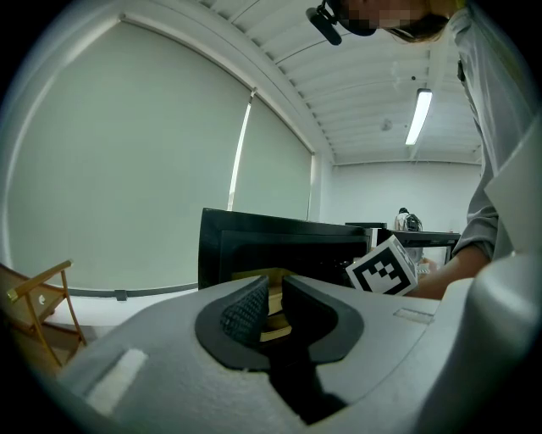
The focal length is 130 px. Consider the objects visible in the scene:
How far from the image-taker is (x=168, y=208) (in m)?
0.734

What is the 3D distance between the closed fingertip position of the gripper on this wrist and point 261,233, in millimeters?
51

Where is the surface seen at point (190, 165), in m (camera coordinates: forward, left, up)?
(0.819, 0.608, 0.363)

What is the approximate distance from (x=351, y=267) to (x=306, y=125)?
2.361 m

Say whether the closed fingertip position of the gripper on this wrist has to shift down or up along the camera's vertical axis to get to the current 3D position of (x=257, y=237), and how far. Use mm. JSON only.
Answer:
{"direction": "up", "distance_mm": 27}

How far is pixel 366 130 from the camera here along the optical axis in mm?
1843

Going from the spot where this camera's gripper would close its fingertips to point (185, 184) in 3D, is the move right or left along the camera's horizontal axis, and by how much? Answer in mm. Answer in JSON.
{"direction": "left", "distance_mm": 634}

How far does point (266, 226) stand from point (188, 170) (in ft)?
3.160

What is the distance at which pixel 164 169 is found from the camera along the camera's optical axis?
683 mm

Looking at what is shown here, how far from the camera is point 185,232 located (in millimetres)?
836

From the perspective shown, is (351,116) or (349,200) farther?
(349,200)

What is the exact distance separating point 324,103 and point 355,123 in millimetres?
709

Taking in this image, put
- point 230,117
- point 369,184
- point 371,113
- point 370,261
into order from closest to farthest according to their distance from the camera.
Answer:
point 370,261, point 230,117, point 371,113, point 369,184

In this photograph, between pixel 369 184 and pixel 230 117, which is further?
pixel 369 184

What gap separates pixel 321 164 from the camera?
7.966 feet

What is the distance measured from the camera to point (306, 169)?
2.339 m

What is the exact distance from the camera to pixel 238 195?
3.899 ft

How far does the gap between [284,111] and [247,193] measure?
53.27 inches

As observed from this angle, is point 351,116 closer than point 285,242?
No

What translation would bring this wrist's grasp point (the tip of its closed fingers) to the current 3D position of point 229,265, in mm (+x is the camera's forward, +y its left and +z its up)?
(16, 53, 0)

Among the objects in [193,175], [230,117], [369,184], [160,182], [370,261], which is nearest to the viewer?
[370,261]

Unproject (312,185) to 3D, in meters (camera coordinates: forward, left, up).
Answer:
(2.496, -0.810, 0.599)

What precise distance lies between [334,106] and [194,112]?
198.6cm

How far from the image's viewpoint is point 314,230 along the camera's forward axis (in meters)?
0.186

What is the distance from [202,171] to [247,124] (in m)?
0.751

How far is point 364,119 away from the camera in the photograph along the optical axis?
1.585 m

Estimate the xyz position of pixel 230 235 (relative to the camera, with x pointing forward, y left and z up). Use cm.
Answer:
(12.7, 4.3, -2.1)
